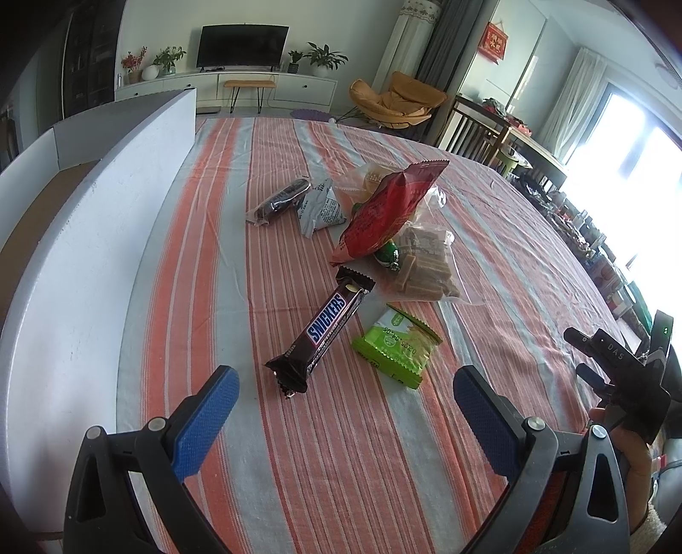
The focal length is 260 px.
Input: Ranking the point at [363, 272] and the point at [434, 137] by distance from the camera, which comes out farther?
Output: the point at [434, 137]
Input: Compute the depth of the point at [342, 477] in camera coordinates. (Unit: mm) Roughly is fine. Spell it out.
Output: one hundred thirty-three millimetres
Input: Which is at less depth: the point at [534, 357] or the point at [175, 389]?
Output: the point at [175, 389]
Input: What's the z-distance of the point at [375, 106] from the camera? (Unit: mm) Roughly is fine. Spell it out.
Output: one thousand six hundred twenty millimetres
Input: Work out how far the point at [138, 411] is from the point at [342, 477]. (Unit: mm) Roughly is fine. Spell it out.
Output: one hundred thirty-eight millimetres
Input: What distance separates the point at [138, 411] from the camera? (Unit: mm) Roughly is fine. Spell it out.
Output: one hundred seventeen millimetres
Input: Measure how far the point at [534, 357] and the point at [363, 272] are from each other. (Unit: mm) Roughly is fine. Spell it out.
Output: two hundred twenty-two millimetres
